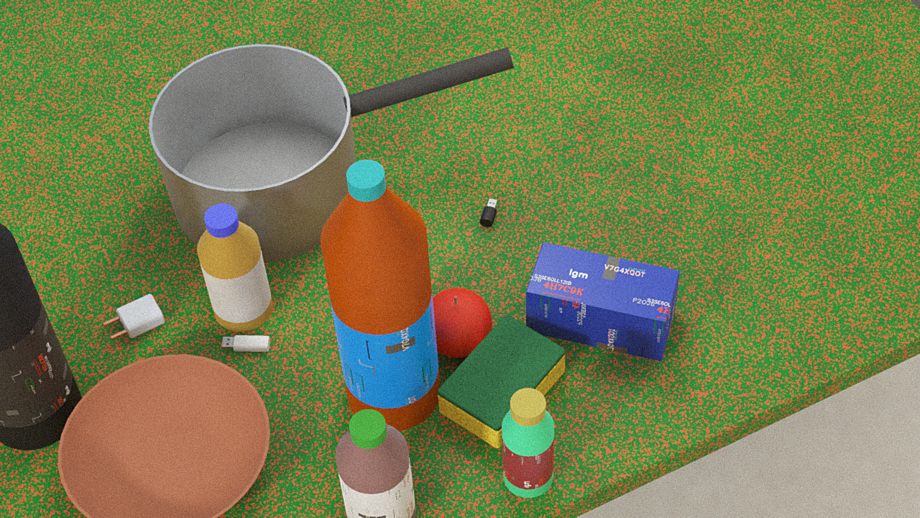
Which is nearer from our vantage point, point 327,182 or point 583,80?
point 327,182

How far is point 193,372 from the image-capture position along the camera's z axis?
1424 mm

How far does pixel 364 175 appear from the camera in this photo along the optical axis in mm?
1191

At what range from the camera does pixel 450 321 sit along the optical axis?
1414mm

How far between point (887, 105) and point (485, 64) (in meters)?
0.456

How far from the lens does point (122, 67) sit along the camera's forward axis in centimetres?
172.0

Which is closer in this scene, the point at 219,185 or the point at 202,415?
the point at 202,415

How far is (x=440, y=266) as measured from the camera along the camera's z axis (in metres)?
1.527

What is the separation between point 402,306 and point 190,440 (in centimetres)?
27.8

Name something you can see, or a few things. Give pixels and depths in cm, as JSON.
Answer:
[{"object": "bowl", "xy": [164, 441], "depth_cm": 140.7}, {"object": "sponge", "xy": [499, 377], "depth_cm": 139.8}]

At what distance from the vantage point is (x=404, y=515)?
131.9cm

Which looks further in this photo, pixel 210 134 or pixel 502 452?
pixel 210 134

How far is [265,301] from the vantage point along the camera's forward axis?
4.839 ft

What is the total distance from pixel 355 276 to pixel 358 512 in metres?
0.216

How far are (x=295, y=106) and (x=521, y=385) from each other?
17.06 inches

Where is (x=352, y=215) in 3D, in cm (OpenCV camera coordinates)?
(-8.5, -3.5, 120.8)

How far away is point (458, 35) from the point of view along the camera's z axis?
1.731 meters

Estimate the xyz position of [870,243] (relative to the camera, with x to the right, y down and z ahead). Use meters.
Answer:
(0.412, -0.015, 1.524)
